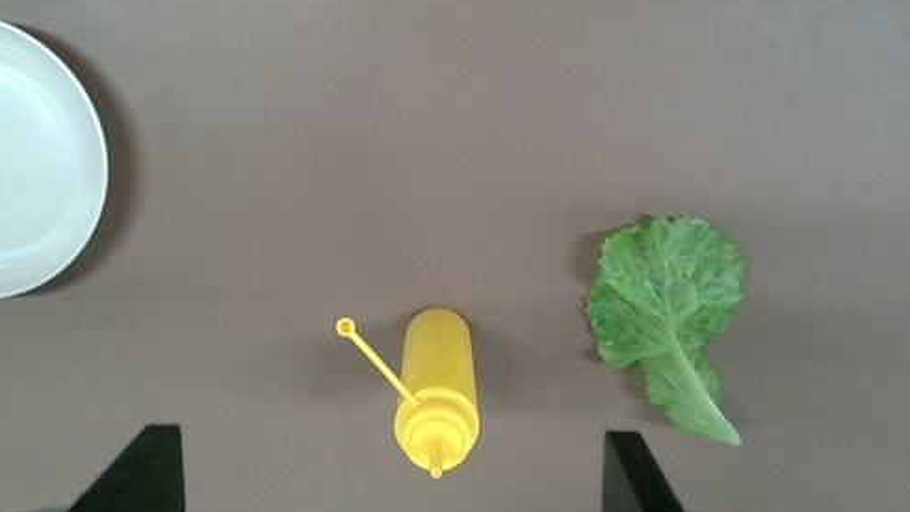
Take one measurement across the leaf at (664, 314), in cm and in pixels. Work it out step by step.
Physical size ≈ 13.9 cm
Edges: (661, 407), (669, 218)
Size in the image = √((669 - 661)² + (407 - 218)²) = 189 px
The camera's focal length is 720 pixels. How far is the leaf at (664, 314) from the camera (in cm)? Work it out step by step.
Depth = focal length · physical size / size in the image = 720 · 13.9 / 189 = 53.0 cm
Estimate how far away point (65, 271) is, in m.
0.525
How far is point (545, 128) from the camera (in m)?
0.512
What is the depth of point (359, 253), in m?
0.525
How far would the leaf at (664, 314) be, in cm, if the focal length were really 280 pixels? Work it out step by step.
Depth = focal length · physical size / size in the image = 280 · 13.9 / 189 = 20.6 cm
